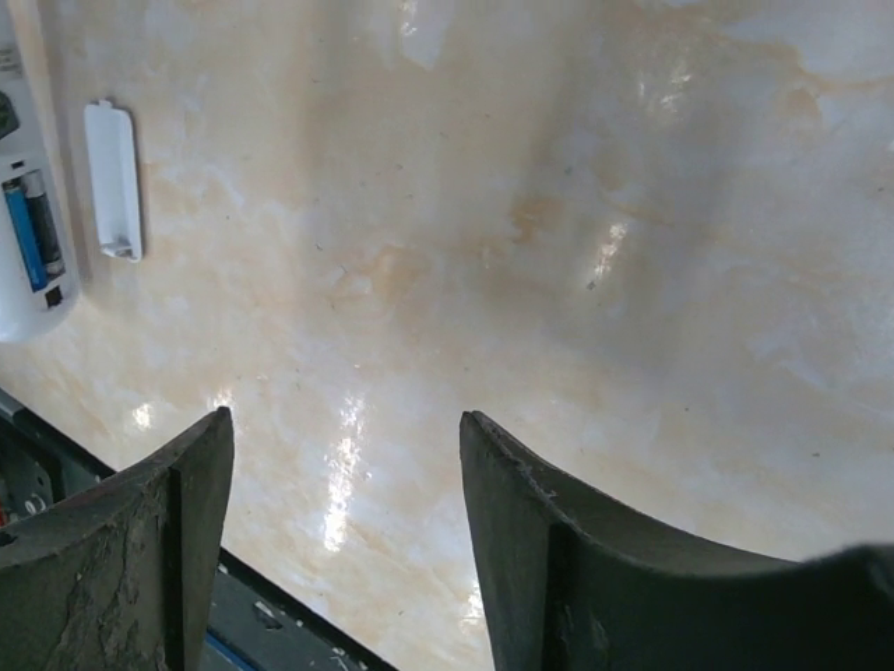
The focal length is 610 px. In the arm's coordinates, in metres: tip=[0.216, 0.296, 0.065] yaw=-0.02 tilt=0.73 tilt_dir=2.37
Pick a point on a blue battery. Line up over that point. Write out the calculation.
Blue battery: pixel (14, 195)
Spot straight below the gripper: (441, 351)
Error right in the picture ≈ -0.174 m
Error up in the picture ≈ 0.037 m
Picture right, in the arm's axes = (cos(yaw), sin(yaw)) = (cos(-0.02), sin(-0.02)) = (1.000, -0.020)
Picture up, in the arm's axes = (-sin(yaw), cos(yaw)) = (0.020, 1.000)
Move = error right · picture right + error up · picture up = -0.174 · (1.000, -0.020) + 0.037 · (0.020, 1.000) = (-0.173, 0.040) m
Target = tip + move = (0.216, 0.296) + (-0.173, 0.040) = (0.043, 0.336) m
Distance to move = √((-0.173)² + 0.040²) = 0.178 m
Lined up already (within 0.02 m)? 0.178 ≥ 0.02, so no
